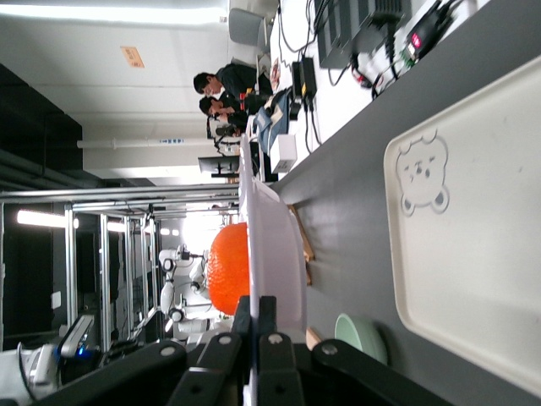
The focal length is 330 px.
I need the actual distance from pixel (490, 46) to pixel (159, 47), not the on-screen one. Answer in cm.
361.7 centimeters

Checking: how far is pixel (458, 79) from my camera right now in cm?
35.3 centimeters

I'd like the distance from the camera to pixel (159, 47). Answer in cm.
332.5 centimeters

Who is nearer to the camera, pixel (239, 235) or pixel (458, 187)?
pixel (239, 235)

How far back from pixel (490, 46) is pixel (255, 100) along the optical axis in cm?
104.0 centimeters

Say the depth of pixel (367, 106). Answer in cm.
57.3 centimeters

